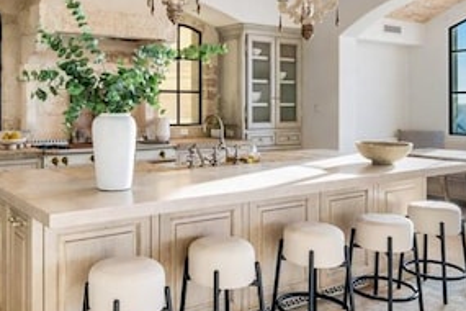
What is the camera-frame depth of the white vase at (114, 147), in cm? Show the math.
Edges: (114, 113), (114, 191)
True size across the view ≈ 38.5 cm
Size in pixels = 191 - 113 = 78 px
Focal length ≈ 520 px
Depth = focal length × true size / size in pixels = 520 × 38.5 / 78 = 256.7 cm
